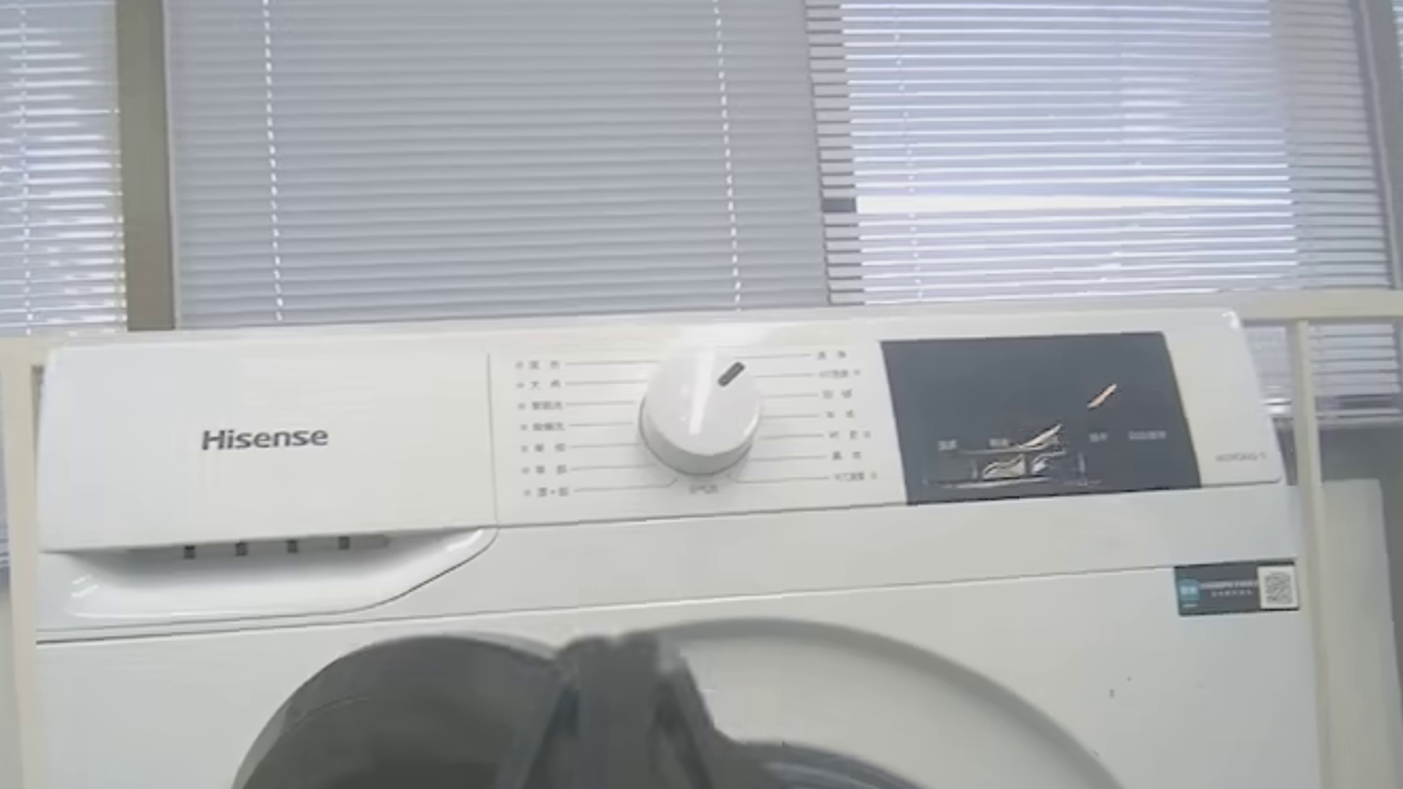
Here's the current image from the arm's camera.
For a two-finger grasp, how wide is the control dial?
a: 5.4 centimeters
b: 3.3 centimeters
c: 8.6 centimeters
a
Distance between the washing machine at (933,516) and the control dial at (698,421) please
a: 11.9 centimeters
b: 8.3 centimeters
a
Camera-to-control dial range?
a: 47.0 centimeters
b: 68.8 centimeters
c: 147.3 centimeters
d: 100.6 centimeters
a
